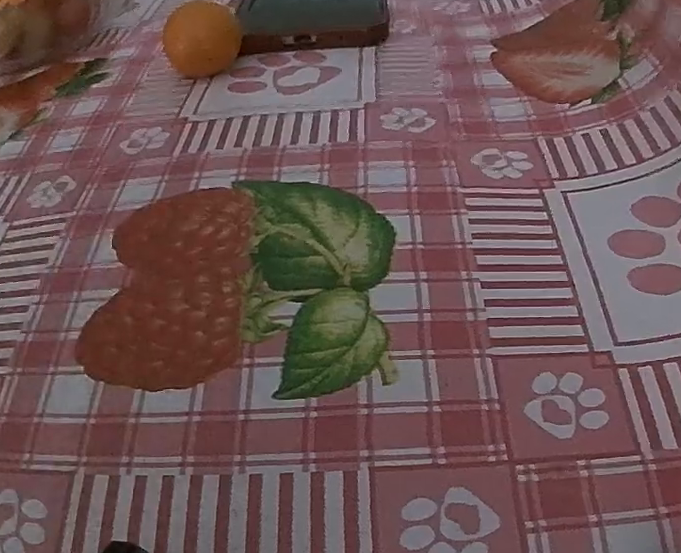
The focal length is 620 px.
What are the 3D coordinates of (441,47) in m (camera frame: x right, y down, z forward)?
(0.043, -0.105, 0.265)

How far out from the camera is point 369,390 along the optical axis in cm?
13.7

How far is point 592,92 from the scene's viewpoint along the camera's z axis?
0.704ft

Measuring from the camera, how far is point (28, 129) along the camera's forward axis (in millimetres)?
243

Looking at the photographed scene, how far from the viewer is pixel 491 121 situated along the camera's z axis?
0.216 metres

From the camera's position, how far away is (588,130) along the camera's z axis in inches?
7.93

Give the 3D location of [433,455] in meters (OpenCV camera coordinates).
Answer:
(0.019, 0.037, 0.124)

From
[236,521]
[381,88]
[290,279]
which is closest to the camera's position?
[236,521]

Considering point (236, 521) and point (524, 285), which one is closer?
point (236, 521)

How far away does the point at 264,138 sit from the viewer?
0.217 metres

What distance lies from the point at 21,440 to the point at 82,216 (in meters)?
0.083

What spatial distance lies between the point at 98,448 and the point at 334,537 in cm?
5.9

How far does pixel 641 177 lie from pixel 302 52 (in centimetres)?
16.1

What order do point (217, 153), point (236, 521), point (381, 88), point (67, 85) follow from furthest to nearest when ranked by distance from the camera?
1. point (67, 85)
2. point (381, 88)
3. point (217, 153)
4. point (236, 521)

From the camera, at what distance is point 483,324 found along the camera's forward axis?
0.148m

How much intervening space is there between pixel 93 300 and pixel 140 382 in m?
0.036

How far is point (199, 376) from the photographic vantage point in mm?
144

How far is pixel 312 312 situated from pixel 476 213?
59mm

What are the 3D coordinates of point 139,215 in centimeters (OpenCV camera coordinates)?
(-6.4, -2.1, 19.0)

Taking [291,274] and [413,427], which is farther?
[291,274]

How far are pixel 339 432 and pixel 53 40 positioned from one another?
0.270 meters

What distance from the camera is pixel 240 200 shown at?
19.0 centimetres

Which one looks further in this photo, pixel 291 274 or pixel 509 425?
pixel 291 274
